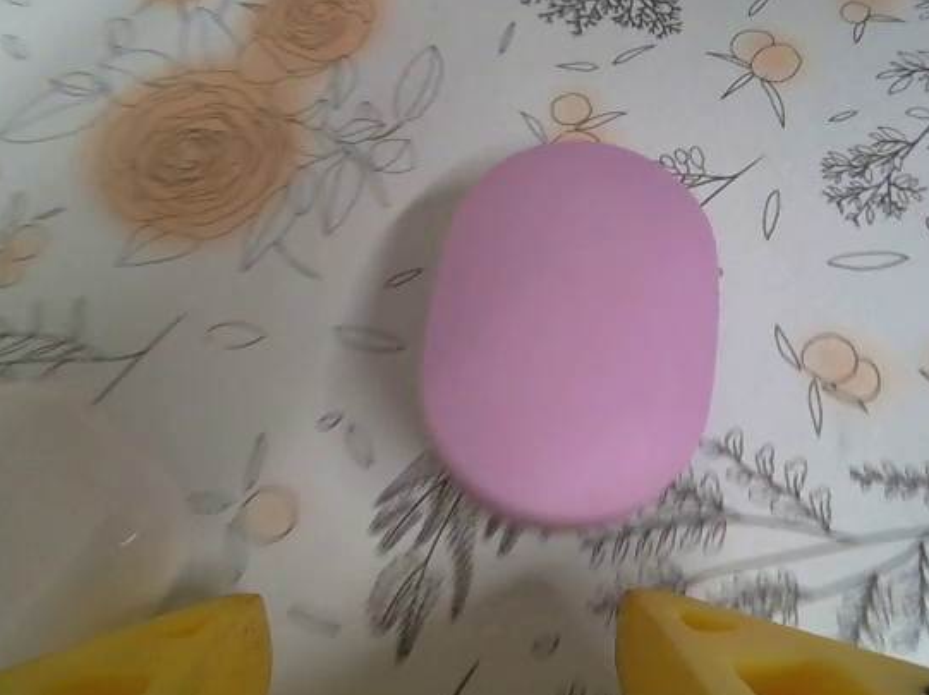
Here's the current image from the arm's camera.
jaw alignment to the pink case at column 570, row 335 (m):
0.018 to the right, 0.037 up
fingertips to the whitish case at column 21, row 507 along approach axis (m):
0.006
the whitish case at column 21, row 507 sideways distance from gripper (m):
0.059 to the left
fingertip plane to the pink case at column 570, row 335 (m):
0.017
hand-cam up/down offset from the gripper's centerline to the whitish case at column 21, row 507 (m):
0.015 up
